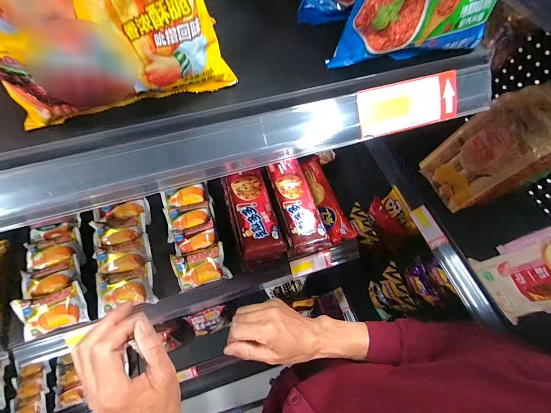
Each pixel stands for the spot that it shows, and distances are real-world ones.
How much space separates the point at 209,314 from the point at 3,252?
577 mm

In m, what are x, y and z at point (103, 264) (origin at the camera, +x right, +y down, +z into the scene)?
(-0.328, 0.110, 0.546)

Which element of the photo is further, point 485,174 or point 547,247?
point 485,174

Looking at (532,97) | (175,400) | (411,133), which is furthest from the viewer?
(411,133)

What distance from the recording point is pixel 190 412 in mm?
1283

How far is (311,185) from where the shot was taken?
0.64 metres

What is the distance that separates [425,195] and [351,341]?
40.7 cm

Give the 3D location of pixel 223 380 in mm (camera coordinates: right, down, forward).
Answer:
(-190, 633, 1041)

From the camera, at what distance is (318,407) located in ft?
1.17

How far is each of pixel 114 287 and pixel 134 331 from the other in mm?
279

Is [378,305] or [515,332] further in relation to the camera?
[378,305]

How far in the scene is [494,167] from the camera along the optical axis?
1.713 ft

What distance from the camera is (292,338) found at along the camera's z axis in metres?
0.37

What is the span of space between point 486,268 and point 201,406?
4.356 ft

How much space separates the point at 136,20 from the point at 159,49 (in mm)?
18

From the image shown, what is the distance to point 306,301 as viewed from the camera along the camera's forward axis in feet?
3.01

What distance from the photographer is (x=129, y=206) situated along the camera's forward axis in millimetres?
612

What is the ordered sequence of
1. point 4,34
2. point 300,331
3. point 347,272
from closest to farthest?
point 4,34 < point 300,331 < point 347,272

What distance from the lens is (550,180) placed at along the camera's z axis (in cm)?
58.0

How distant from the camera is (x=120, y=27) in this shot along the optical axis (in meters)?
0.15

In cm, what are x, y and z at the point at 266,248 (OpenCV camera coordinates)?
(-1.5, 7.1, 47.9)

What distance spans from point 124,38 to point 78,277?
0.54 meters

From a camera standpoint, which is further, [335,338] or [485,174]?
[485,174]
